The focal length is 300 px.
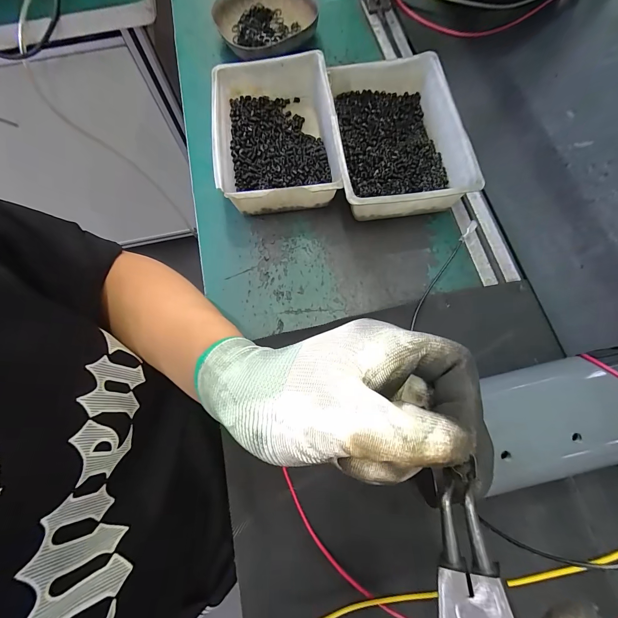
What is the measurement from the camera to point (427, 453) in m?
0.12

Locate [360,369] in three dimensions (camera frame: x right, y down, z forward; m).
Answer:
(0.025, 0.029, 0.146)

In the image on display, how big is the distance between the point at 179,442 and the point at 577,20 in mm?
757

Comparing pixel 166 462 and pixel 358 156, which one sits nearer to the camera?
pixel 166 462

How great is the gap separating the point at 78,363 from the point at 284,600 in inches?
9.71

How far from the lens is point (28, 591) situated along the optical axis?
163 millimetres

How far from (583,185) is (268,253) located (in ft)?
1.24

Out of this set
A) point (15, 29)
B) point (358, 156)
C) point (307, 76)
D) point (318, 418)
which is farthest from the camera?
point (15, 29)

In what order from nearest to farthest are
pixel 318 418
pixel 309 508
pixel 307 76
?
pixel 318 418 < pixel 309 508 < pixel 307 76

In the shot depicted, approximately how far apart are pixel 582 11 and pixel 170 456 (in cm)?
78.9

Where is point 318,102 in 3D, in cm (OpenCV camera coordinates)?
(1.2, -25.9, 38.1)

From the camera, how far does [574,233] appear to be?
1.125 ft

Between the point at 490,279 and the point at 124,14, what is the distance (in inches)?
27.13

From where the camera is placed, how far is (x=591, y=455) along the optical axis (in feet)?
0.70

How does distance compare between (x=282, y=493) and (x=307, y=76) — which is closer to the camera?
(x=282, y=493)

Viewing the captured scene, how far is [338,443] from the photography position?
0.12 m

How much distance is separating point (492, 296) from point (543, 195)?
0.500 ft

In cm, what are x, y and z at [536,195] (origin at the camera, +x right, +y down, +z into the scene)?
(26.4, -13.2, 35.4)

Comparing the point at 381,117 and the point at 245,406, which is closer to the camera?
the point at 245,406

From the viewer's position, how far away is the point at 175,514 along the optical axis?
26.0 centimetres

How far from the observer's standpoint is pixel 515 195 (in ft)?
1.16

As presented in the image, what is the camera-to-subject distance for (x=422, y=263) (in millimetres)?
338

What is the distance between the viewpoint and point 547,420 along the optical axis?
21.7 cm
